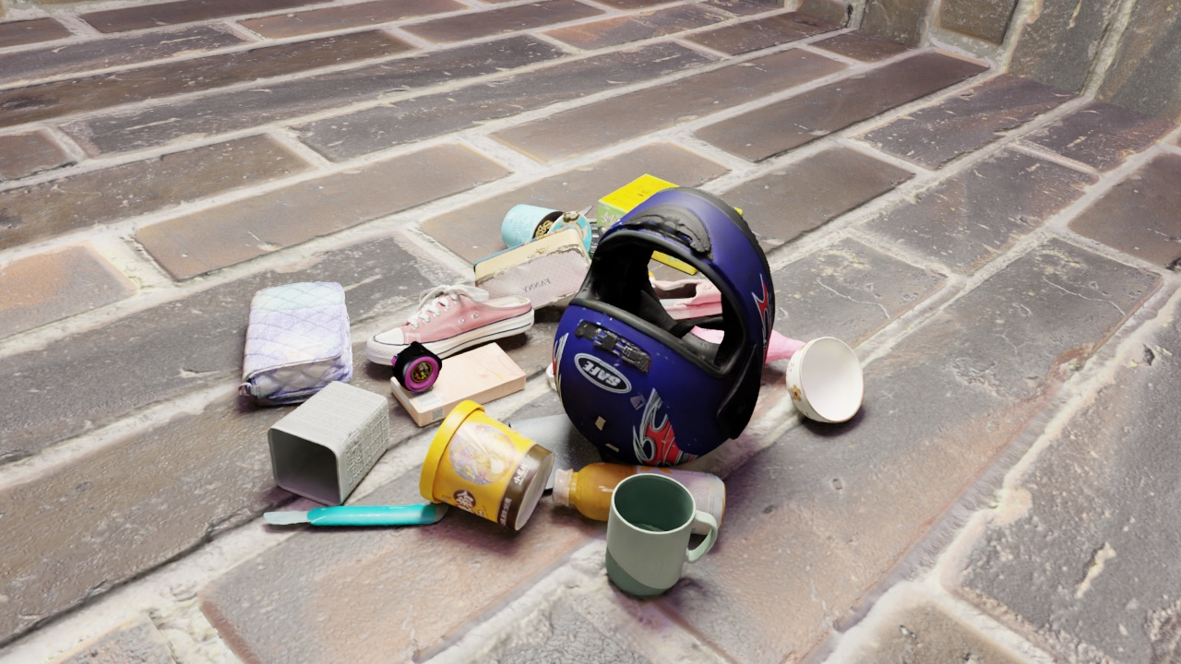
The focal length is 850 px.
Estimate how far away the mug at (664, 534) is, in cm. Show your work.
Edge pixels: (652, 472), (652, 596)
Actual size across the line of sight ~ 12.7 cm
Size in the image = 596 - 472 = 124 px
Depth = focal length * actual size / size in the image = 850 * 12.7 / 124 = 87.1 cm
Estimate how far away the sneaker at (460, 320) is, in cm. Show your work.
Edge pixels: (366, 352), (529, 299)
Actual size across the line of sight ~ 23.6 cm
Size in the image = sqrt((529 - 366)**2 + (352 - 299)**2) = 171 px
Depth = focal length * actual size / size in the image = 850 * 23.6 / 171 = 117.3 cm
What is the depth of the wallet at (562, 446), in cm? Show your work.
Edge pixels: (512, 421), (551, 489)
Actual size across the line of sight ~ 9.5 cm
Size in the image = sqrt((551 - 512)**2 + (489 - 421)**2) = 78 px
Depth = focal length * actual size / size in the image = 850 * 9.5 / 78 = 103.5 cm
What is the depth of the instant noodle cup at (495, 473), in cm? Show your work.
Edge pixels: (432, 442), (541, 497)
Actual size across the line of sight ~ 13.5 cm
Size in the image = sqrt((541 - 432)**2 + (497 - 442)**2) = 122 px
Depth = focal length * actual size / size in the image = 850 * 13.5 / 122 = 94.1 cm
